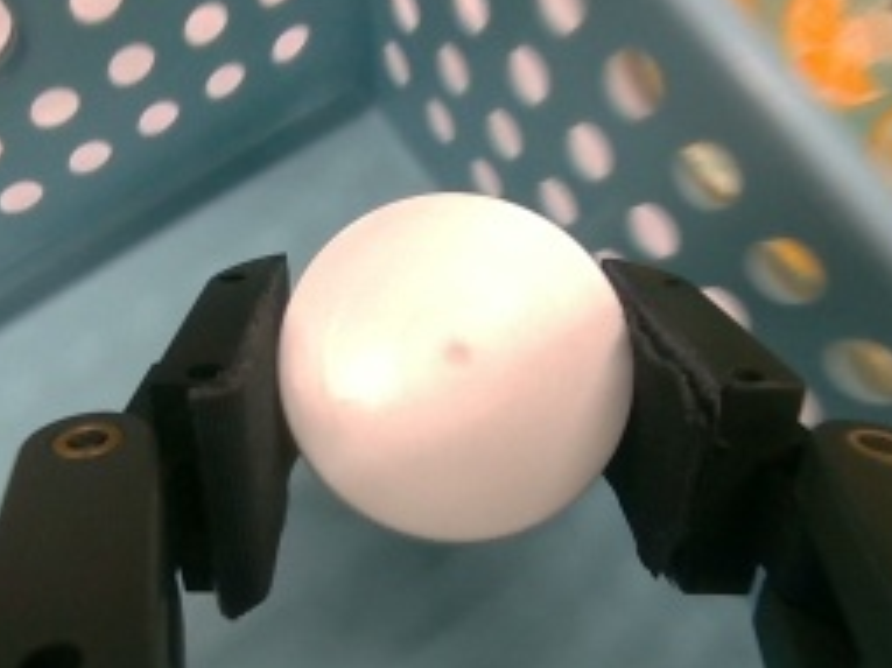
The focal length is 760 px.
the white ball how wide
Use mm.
39
